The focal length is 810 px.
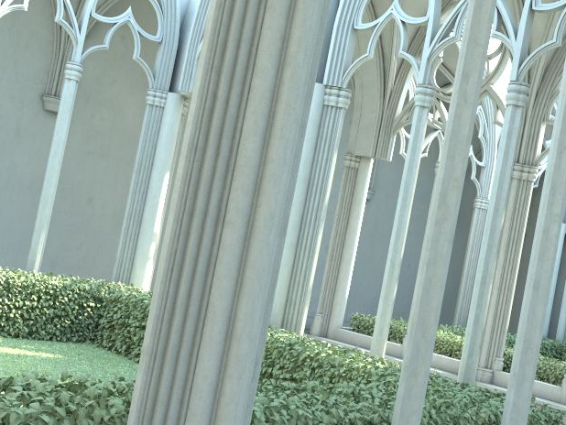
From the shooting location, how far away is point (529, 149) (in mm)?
13469

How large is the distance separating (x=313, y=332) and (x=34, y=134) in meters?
6.78

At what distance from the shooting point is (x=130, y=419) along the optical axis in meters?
3.84

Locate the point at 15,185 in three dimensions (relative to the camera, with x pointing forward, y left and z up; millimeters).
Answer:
(16422, 5201, 521)

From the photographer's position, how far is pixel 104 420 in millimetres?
4068

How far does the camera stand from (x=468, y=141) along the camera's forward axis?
16.9 ft

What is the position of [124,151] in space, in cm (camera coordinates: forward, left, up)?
(1787, 339, 130)

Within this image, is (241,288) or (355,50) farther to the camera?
(355,50)

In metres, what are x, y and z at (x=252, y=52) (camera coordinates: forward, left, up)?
(3.93, 0.14, 0.76)

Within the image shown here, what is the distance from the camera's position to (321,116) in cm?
1046

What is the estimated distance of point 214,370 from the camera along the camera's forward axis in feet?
12.6

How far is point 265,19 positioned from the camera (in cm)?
393

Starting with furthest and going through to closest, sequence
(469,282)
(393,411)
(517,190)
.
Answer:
1. (469,282)
2. (517,190)
3. (393,411)

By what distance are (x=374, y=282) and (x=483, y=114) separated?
6406 mm

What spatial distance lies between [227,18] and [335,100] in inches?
258

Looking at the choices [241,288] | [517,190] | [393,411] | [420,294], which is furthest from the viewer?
[517,190]

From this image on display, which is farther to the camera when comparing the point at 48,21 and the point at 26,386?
the point at 48,21

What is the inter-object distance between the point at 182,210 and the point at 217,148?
33 centimetres

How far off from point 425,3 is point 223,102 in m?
12.5

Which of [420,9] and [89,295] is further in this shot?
[420,9]

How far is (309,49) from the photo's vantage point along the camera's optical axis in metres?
3.93

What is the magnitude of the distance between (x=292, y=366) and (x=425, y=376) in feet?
12.9

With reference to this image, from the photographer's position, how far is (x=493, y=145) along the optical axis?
19.4 m
